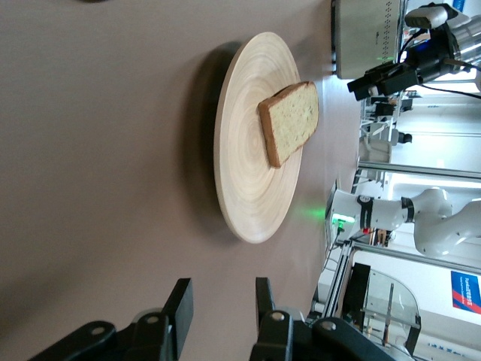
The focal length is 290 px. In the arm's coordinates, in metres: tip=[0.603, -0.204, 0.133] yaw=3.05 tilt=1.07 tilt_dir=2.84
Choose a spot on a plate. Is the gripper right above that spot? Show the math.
Plate: at (252, 150)
Where the gripper would land: (80, 243)
Error right in the image ~ 0.266 m
Error up in the image ~ 0.036 m
Image right, in the arm's axes = (cos(yaw), sin(yaw)) = (cos(3.05), sin(3.05)) = (-0.996, 0.091)
Image up, in the arm's axes = (-sin(yaw), cos(yaw)) = (-0.091, -0.996)
Move = error right * image right + error up * image up = 0.266 * (-0.996, 0.091) + 0.036 * (-0.091, -0.996) = (-0.268, -0.012) m
Target = tip + move = (0.603, -0.204) + (-0.268, -0.012) = (0.335, -0.216) m
Length of the move = sqrt((-0.268)**2 + (-0.012)**2) = 0.268 m
Lined up (within 0.02 m)? 0.268 >= 0.02, so no
